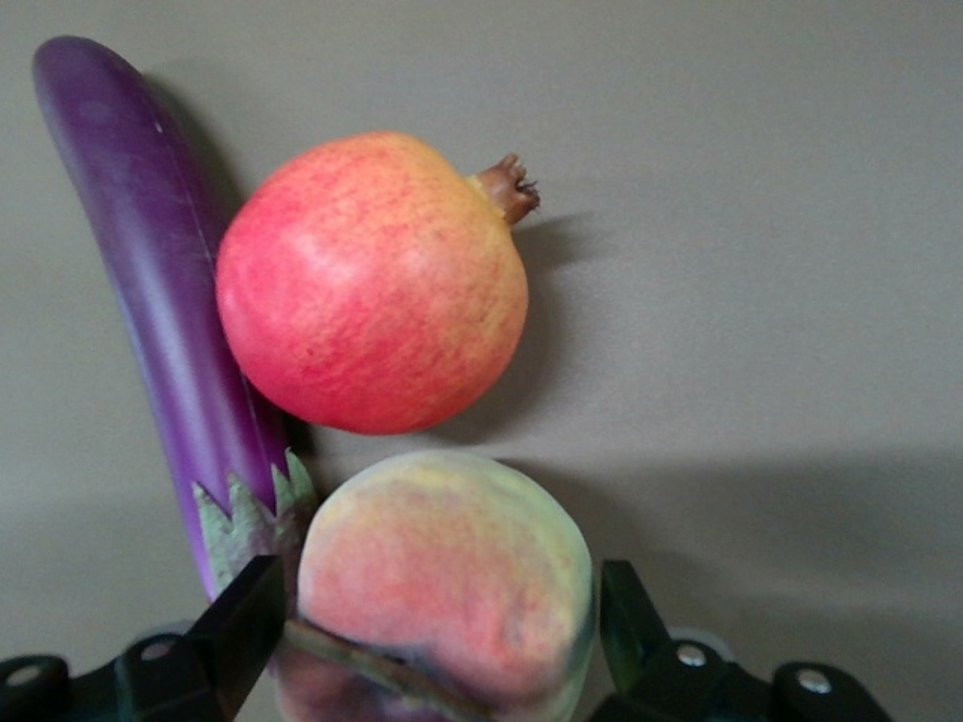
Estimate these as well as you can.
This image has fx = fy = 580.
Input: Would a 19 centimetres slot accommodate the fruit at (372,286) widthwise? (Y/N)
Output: Y
